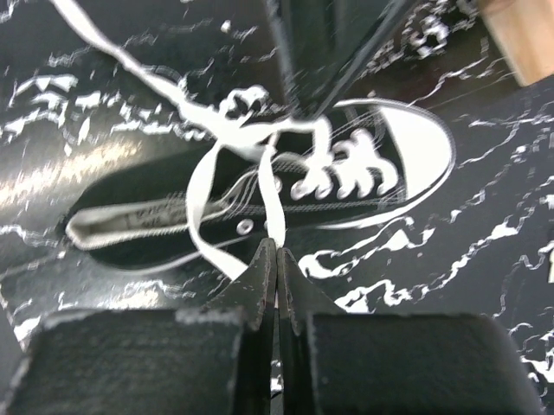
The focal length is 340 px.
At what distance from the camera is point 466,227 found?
0.945 ft

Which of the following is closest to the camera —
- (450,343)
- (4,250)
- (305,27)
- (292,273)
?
(450,343)

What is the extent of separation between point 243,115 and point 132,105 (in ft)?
0.245

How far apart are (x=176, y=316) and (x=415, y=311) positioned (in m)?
0.266

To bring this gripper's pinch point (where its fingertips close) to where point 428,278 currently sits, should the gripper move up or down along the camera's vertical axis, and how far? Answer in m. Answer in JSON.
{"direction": "down", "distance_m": 0.035}

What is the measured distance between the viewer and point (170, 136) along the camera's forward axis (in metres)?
0.229

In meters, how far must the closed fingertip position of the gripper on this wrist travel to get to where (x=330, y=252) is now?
0.109

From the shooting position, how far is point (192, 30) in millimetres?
243

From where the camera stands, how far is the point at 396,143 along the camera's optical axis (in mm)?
224

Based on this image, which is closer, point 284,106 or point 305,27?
point 305,27

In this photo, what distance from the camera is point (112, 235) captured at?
0.154 metres

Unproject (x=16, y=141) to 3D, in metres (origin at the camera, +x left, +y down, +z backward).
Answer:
(0.161, -0.042, -0.204)

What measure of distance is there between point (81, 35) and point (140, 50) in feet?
0.121

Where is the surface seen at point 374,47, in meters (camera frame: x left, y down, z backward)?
(-0.036, -0.062, -0.128)

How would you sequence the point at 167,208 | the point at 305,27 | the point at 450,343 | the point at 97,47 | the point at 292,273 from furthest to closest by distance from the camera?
the point at 97,47 > the point at 167,208 > the point at 305,27 > the point at 292,273 > the point at 450,343

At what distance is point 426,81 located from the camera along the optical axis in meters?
0.296

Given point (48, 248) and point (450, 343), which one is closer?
point (450, 343)

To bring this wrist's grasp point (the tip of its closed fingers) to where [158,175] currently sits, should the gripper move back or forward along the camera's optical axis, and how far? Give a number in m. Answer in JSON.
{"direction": "forward", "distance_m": 0.040}

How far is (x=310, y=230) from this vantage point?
24.9 centimetres

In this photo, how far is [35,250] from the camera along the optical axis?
199 mm

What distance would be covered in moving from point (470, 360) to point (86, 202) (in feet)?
0.588

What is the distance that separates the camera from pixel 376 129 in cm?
22.4

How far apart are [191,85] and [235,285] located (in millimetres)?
185

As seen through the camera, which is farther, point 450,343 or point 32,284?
point 32,284

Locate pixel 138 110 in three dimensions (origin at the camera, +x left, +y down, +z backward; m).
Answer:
(0.095, -0.068, -0.226)

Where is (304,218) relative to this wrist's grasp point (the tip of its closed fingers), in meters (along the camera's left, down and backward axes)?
(-0.016, -0.015, -0.048)

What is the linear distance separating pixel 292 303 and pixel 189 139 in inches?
7.06
